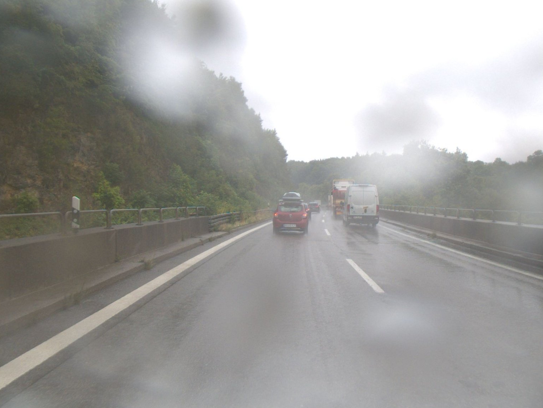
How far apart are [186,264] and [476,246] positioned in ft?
35.0

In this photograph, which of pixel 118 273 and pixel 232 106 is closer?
pixel 118 273

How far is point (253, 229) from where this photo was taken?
104 ft

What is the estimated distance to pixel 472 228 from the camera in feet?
73.5

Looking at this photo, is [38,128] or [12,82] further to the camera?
[38,128]

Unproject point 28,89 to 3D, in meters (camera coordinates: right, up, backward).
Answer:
(-11.12, 4.99, -26.80)

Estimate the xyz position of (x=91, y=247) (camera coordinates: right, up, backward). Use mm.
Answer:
(-3370, -772, -10921)

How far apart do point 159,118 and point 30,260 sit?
3602 centimetres

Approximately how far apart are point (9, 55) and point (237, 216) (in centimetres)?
1428

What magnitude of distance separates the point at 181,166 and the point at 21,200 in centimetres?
1834

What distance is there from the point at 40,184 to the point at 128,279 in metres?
18.0

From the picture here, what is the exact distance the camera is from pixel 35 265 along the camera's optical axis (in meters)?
8.73

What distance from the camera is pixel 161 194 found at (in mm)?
33858

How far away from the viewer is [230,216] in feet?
108

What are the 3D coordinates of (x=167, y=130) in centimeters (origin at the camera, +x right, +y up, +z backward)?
(-808, 547, -4525)

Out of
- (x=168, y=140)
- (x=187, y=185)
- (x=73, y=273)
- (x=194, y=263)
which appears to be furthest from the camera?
(x=168, y=140)

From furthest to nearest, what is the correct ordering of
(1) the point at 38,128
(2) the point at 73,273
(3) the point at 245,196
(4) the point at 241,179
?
(4) the point at 241,179 → (3) the point at 245,196 → (1) the point at 38,128 → (2) the point at 73,273

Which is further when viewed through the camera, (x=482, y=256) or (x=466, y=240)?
(x=466, y=240)

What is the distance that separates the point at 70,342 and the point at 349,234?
2853 cm

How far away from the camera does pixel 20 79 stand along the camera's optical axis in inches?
1078

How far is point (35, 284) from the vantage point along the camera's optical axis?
8728 mm

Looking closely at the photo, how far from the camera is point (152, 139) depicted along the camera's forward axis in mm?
40370

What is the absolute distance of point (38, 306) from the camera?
7.68 meters
